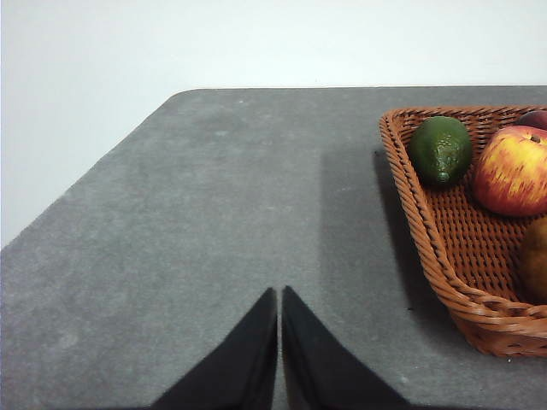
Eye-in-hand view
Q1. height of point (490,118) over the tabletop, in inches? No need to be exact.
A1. 2 inches

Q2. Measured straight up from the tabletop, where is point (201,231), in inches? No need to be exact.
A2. 0 inches

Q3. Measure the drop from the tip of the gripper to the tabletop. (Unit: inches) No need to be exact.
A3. 4 inches

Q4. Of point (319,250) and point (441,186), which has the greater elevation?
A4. point (441,186)

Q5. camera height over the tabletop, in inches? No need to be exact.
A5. 8 inches

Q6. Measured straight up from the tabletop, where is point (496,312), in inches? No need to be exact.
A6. 2 inches

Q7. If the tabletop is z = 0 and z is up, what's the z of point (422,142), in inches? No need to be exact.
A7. 2 inches

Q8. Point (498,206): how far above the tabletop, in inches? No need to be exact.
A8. 1 inch

